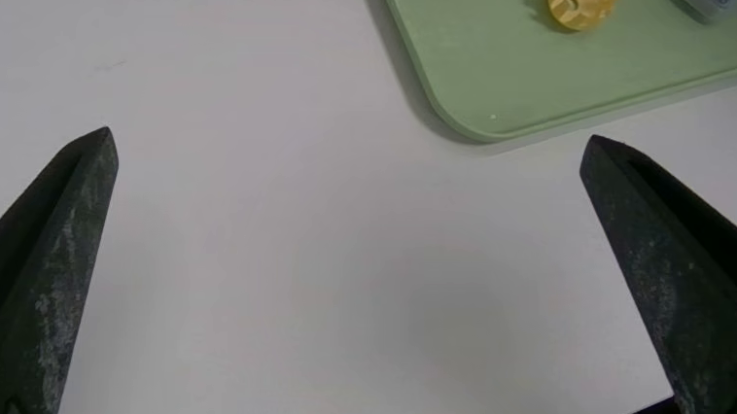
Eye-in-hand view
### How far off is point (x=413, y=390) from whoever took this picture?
roughly 29.0 centimeters

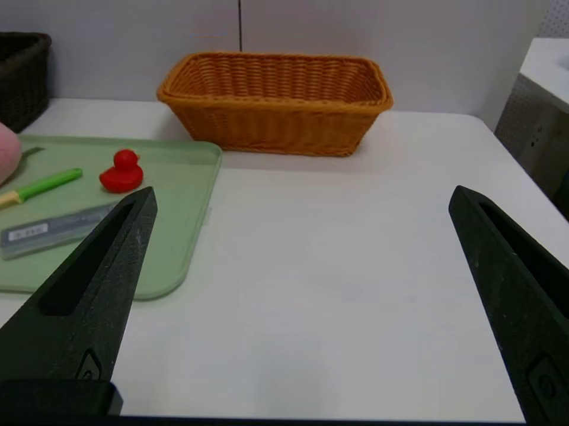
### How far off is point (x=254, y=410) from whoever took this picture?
roughly 25.9 centimeters

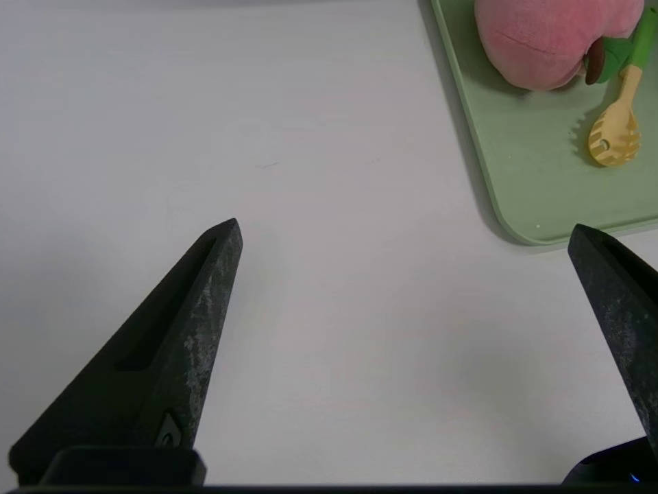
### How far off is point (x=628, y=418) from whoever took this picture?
roughly 28.4 centimeters

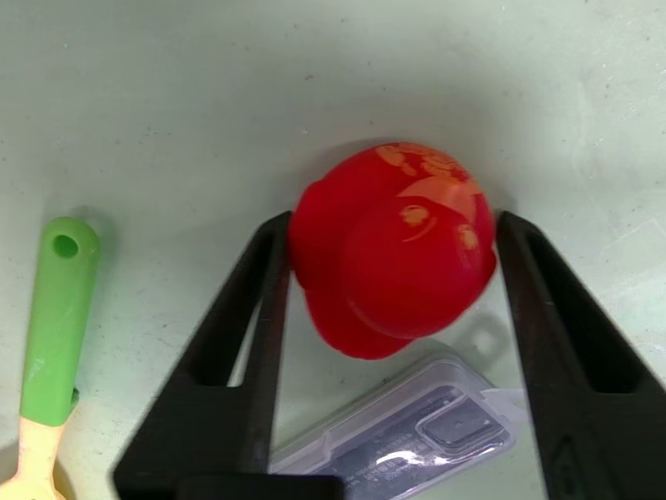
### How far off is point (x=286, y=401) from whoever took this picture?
roughly 16.1 centimeters

